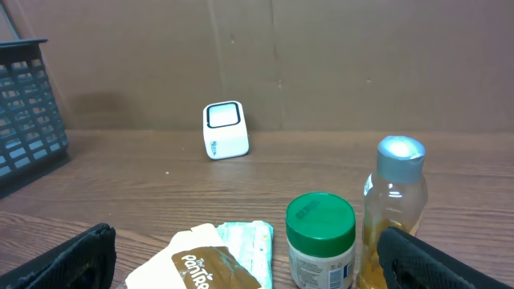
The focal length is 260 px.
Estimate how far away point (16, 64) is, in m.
0.519
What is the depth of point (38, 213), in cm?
45.7
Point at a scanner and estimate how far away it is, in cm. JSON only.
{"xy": [223, 130], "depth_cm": 53.6}
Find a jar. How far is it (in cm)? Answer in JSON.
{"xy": [320, 240], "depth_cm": 22.1}
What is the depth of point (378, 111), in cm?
55.6
